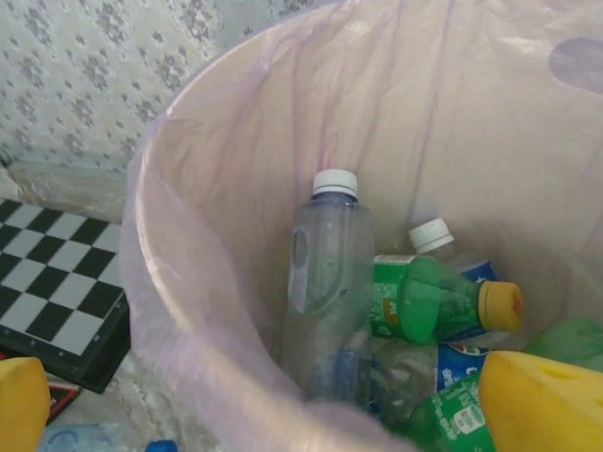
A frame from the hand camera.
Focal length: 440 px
Operator: Pick the object that is smaller in real life, the green-labelled bottle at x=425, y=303 or the yellow cap at x=501, y=299.
A: the green-labelled bottle
B: the yellow cap
Robot: B: the yellow cap
Operator: For the yellow cap at x=501, y=299 to reach the location of the green-labelled bottle at x=425, y=303, what distances along the camera's left/right, up/down and forward/back are needed?
A: 4.2 cm right / 0.5 cm down / 1.4 cm forward
B: 4.2 cm left / 0.5 cm down / 1.4 cm forward
Robot: B: 4.2 cm left / 0.5 cm down / 1.4 cm forward
Operator: Which side of the image should the white cap at x=429, y=237 move toward to become horizontally centred?
A: left
B: right
Robot: A: left
